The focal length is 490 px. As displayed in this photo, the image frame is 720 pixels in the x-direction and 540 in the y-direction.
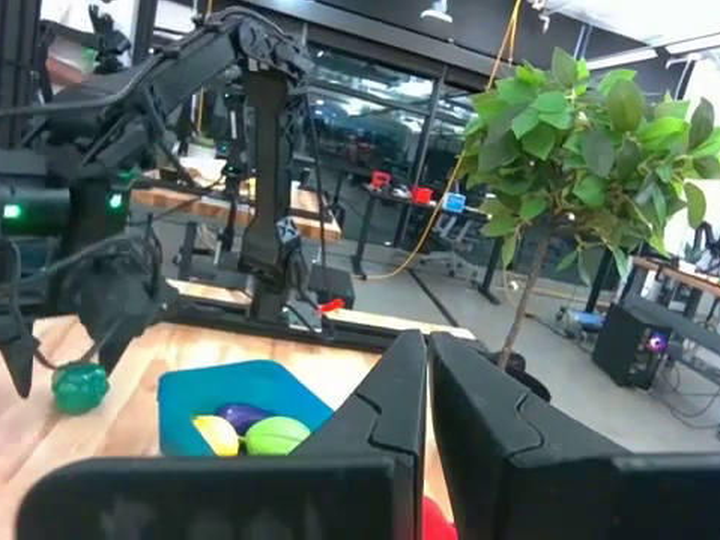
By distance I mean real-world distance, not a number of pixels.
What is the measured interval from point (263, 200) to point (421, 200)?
3.83 m

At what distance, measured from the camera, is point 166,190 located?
175.2 centimetres

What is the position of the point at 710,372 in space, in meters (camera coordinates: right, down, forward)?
(2.370, 0.692, 3.140)

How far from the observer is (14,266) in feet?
1.28

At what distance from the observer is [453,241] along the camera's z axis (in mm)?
4985

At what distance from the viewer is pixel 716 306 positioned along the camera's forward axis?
10.547ft

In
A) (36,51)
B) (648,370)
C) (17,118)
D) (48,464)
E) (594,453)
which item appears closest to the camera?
(594,453)

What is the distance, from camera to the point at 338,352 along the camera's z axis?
750 mm

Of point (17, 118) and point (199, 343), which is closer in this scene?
point (17, 118)

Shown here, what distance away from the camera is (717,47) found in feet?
12.16

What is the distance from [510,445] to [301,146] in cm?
63.1

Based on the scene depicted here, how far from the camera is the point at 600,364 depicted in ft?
11.15

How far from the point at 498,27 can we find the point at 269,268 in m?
4.00

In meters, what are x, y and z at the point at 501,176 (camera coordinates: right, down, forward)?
(0.125, -0.082, 0.424)

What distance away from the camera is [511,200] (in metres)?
0.43

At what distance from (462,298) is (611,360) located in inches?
52.30

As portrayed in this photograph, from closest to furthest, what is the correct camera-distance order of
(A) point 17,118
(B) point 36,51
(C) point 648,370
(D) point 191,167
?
1. (A) point 17,118
2. (B) point 36,51
3. (D) point 191,167
4. (C) point 648,370

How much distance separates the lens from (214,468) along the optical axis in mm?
36

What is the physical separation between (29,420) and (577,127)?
53.9cm

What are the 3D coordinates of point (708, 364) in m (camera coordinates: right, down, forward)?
(2.437, 0.662, 3.244)

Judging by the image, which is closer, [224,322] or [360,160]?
[224,322]

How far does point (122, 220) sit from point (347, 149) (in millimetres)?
4053

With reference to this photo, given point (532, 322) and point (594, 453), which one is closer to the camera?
point (594, 453)
